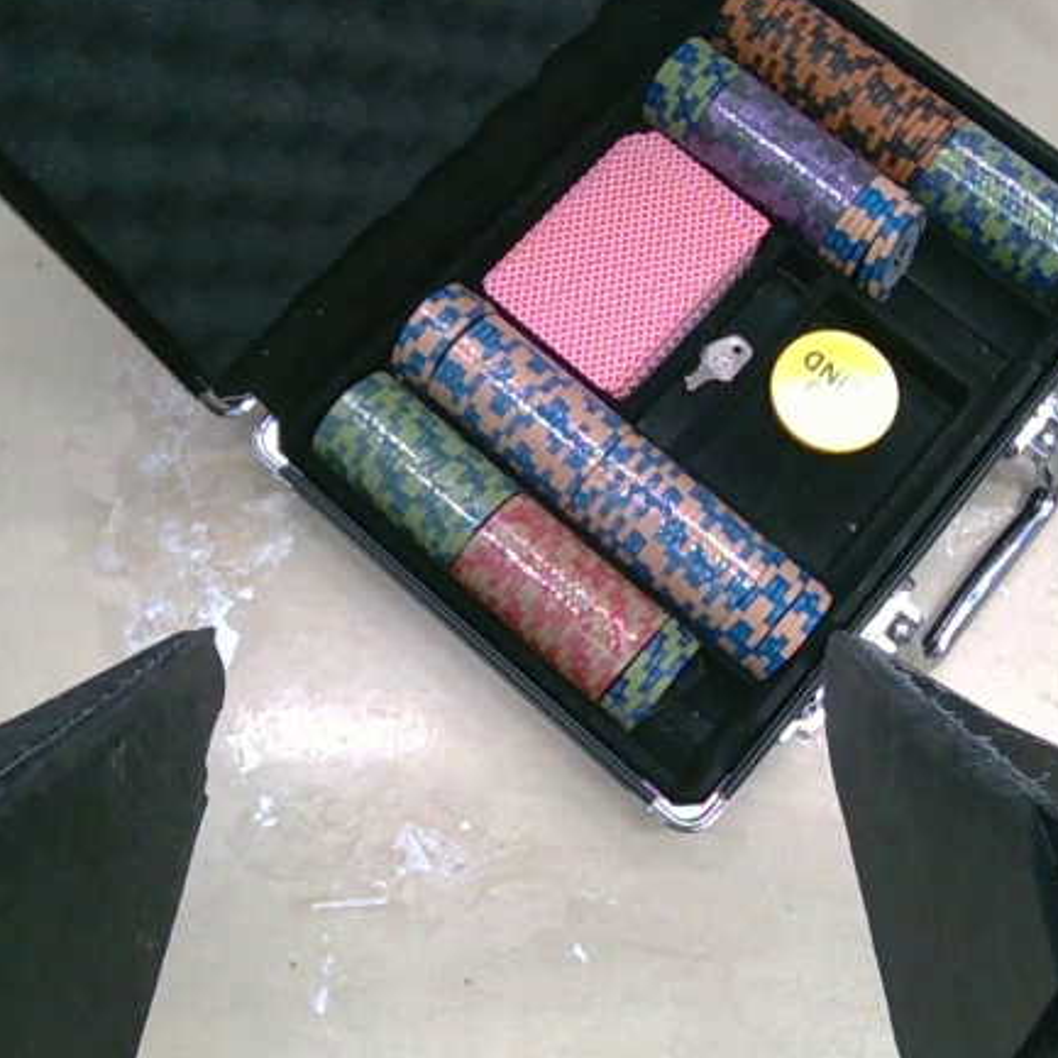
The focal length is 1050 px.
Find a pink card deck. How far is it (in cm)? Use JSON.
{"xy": [626, 257], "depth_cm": 40.3}
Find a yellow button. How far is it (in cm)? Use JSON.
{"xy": [836, 392], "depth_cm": 40.7}
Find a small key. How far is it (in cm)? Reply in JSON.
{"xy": [719, 360], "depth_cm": 41.3}
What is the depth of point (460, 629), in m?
0.35
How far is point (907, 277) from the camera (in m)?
0.43
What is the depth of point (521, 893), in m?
0.37
